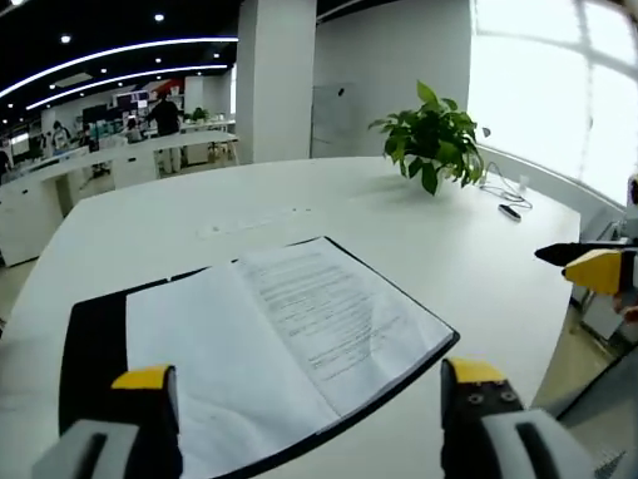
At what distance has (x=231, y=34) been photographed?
3.664m

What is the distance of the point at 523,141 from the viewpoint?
1616 mm

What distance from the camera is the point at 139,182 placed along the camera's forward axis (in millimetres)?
1832

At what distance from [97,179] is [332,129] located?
4335mm

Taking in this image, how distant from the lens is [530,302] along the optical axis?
354mm

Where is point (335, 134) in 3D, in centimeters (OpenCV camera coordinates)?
(22.7, -141.3, 337.0)

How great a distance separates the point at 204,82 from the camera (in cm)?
530.4

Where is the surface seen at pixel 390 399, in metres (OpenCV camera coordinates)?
(0.074, 0.160, 0.224)

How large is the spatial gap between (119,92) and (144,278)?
7.034 meters

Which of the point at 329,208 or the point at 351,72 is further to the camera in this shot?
the point at 351,72

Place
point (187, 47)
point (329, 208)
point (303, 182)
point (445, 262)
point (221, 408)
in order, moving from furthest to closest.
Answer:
point (187, 47) > point (303, 182) > point (329, 208) > point (445, 262) > point (221, 408)

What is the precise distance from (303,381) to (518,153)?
7.948 ft

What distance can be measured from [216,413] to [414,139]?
2.802 feet

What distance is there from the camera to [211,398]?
0.672ft

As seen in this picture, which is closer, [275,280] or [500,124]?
[275,280]

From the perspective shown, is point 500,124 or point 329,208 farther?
point 500,124

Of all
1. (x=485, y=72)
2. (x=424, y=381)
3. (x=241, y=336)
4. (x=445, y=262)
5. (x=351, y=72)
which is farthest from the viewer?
(x=351, y=72)

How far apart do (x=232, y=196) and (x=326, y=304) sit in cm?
50.9

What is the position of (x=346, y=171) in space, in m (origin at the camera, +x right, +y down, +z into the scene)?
(0.115, -0.282, 1.061)

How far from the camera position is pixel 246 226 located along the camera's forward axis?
1.807ft

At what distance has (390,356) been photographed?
258 mm

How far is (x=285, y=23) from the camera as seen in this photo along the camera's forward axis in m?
2.139

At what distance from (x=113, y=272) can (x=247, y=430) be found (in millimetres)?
374
